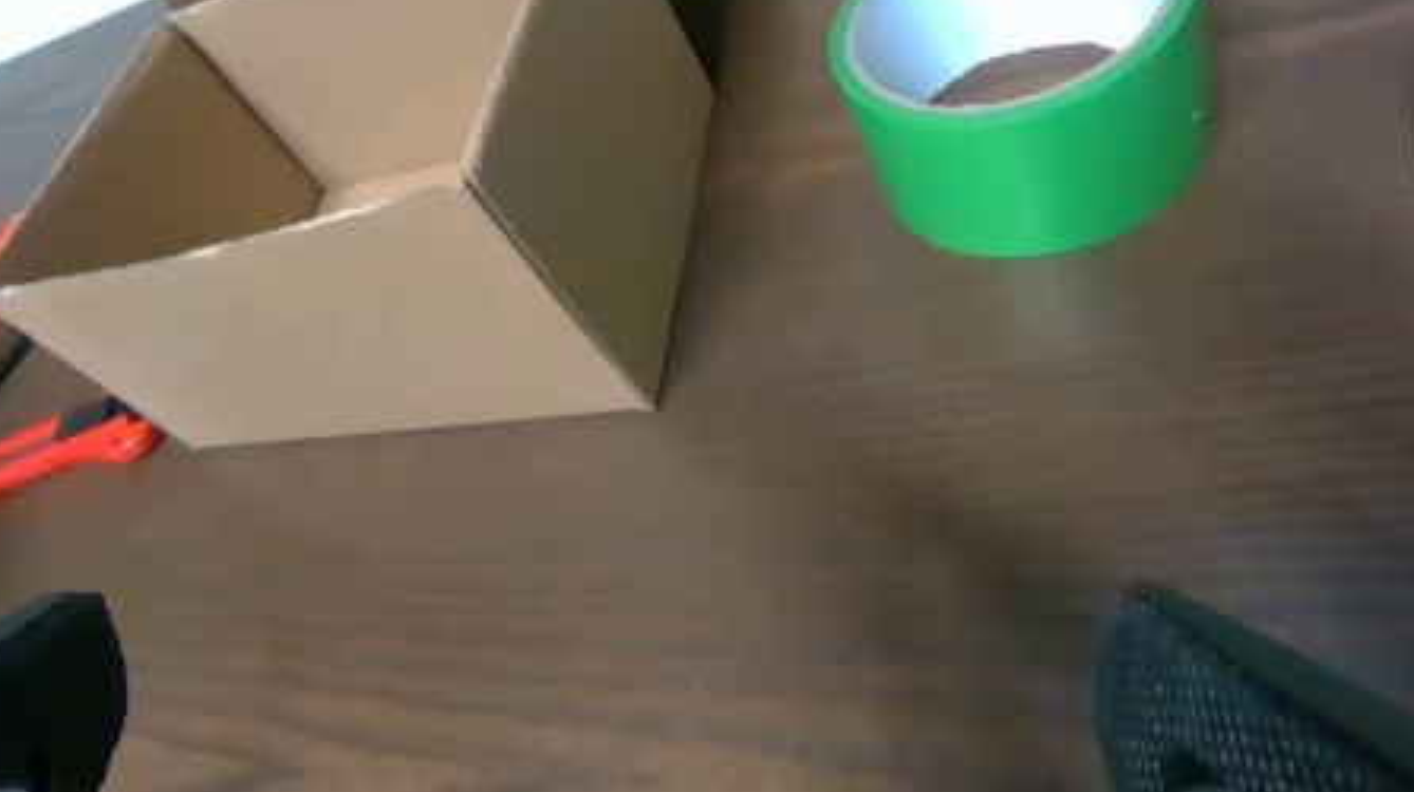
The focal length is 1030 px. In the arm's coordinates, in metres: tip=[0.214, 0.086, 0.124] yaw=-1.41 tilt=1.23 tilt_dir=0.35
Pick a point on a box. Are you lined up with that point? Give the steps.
Box: at (350, 239)
Spot straight below the gripper: below the image
Gap right in the image ≈ -0.090 m
Gap up in the image ≈ 0.139 m
Image right, in the arm's axes = (cos(yaw), sin(yaw)) = (cos(-1.41), sin(-1.41)) = (0.160, -0.987)
Image up, in the arm's axes = (-sin(yaw), cos(yaw)) = (0.987, 0.160)
Move = gap right × image right + gap up × image up = -0.090 × (0.160, -0.987) + 0.139 × (0.987, 0.160) = (0.123, 0.111) m
Target = tip + move = (0.214, 0.086) + (0.123, 0.111) = (0.337, 0.197) m
Distance to move = √(0.123² + 0.111²) = 0.166 m
Lined up (within 0.02 m)? 0.166 ≥ 0.02, so no
